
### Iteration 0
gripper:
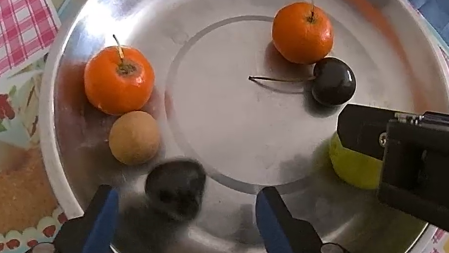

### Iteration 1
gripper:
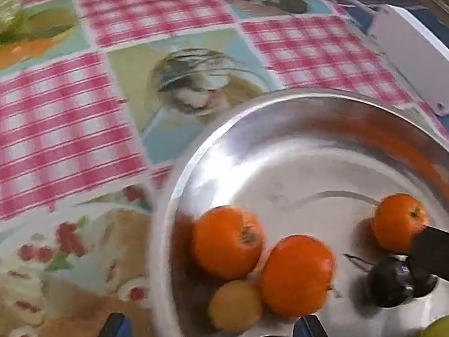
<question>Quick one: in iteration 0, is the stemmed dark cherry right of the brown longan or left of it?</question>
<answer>Right.</answer>
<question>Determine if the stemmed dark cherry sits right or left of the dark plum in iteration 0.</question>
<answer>Right.</answer>
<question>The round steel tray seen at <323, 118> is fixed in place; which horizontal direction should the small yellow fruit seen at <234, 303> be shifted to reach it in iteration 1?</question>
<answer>Right.</answer>
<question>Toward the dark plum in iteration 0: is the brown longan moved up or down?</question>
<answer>Down.</answer>
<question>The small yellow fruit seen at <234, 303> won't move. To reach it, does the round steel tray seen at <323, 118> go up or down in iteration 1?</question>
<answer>Down.</answer>
